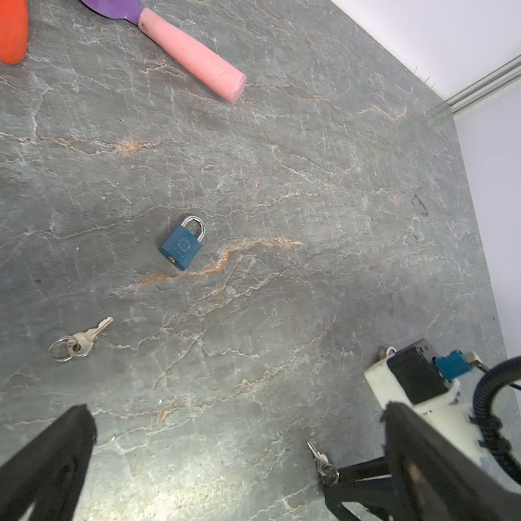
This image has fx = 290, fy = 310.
Relative to the photo, should the small blue padlock at [181, 246] be pushed down or up so it arrives at the pink handle at [202, 62]? Up.
Say the robot moves its gripper 3.1 inches forward in the direction it's pointing. Would the fingertips end up short of where they'd be level with the small blue padlock at [181, 246]? True or false? True.
So in this frame, is the pink handle at [202, 62] off to the left or the right of the gripper? Left.
is the robot hand on the right or left of the small blue padlock at [181, 246] in this shot? Right.
